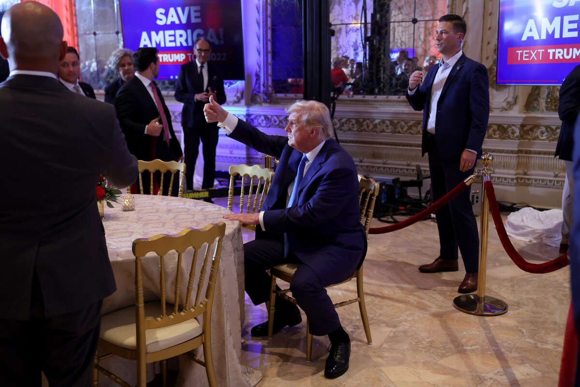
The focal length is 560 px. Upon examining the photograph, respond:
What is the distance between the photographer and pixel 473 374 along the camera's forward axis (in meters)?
2.63

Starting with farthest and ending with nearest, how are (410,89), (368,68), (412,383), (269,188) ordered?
(368,68) > (410,89) > (269,188) > (412,383)

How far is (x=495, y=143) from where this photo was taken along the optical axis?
5688 millimetres

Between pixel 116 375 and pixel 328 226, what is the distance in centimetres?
116

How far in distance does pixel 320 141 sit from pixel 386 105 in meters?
3.55

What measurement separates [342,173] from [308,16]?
264 centimetres

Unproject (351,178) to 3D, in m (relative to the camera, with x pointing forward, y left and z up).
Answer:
(2.67, -0.30, 0.07)

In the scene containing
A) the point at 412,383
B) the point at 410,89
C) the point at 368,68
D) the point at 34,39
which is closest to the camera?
the point at 34,39

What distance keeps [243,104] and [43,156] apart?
5685 millimetres

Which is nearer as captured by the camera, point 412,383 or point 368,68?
point 412,383

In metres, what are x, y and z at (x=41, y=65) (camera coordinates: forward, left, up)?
(1.46, 0.65, 0.34)

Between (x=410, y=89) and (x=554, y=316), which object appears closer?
(x=554, y=316)

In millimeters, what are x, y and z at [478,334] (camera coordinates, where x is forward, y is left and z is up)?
(3039, -1028, -770)

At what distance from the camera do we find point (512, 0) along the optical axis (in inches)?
213

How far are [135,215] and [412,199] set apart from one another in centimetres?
358

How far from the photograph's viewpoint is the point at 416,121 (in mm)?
5996

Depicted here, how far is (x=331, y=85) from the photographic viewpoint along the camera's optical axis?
6203 millimetres

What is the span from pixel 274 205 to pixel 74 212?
5.02 feet

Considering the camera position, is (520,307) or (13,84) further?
(520,307)

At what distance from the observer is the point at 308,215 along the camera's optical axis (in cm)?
262

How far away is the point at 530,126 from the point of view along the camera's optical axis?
554 cm

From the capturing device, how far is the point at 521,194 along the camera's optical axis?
18.6 feet

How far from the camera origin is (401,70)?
20.0 ft
